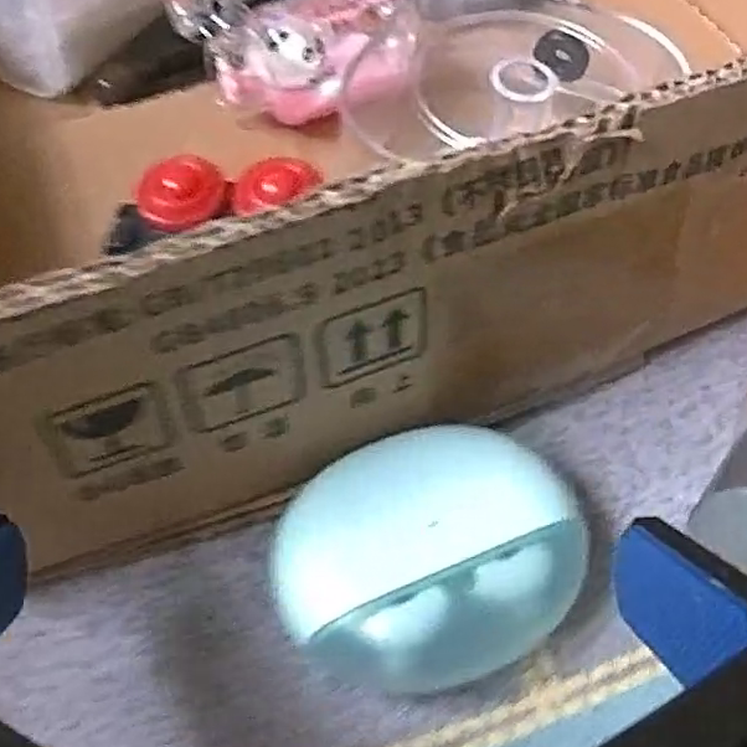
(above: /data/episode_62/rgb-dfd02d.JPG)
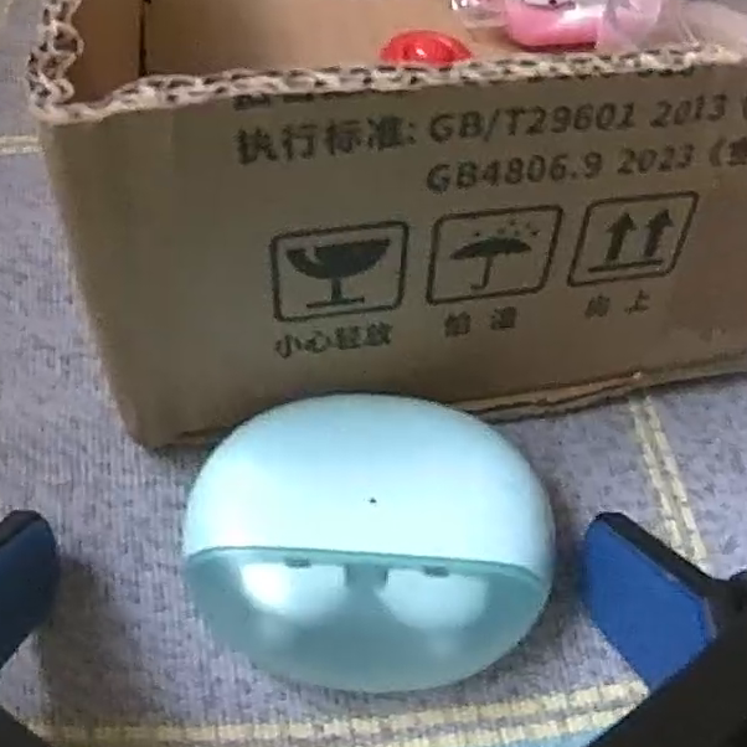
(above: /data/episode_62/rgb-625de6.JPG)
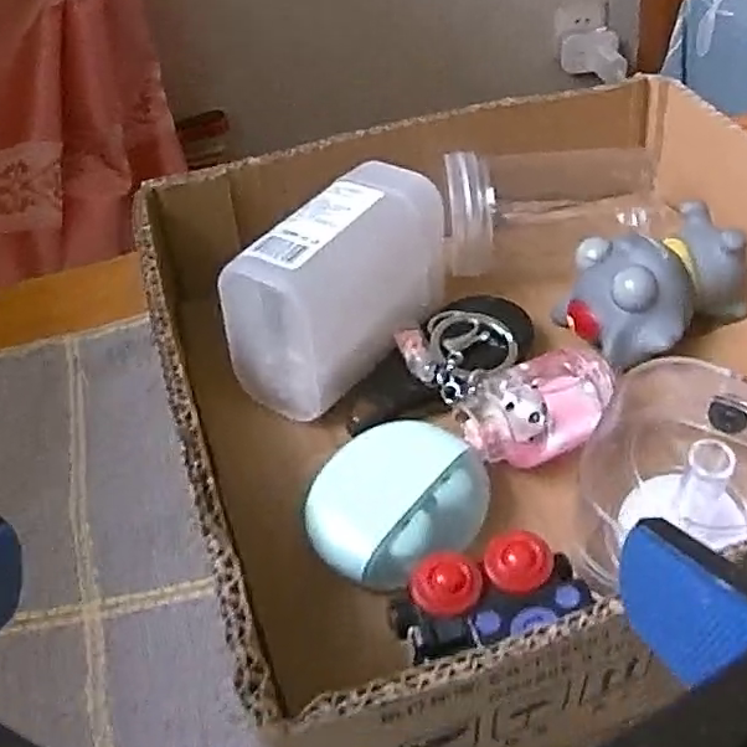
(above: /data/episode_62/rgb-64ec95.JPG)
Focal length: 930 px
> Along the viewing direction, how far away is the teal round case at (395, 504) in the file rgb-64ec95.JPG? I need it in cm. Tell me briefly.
I'd estimate 26.9 cm.
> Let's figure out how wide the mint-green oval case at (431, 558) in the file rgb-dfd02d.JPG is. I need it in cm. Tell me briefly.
About 5.9 cm across.
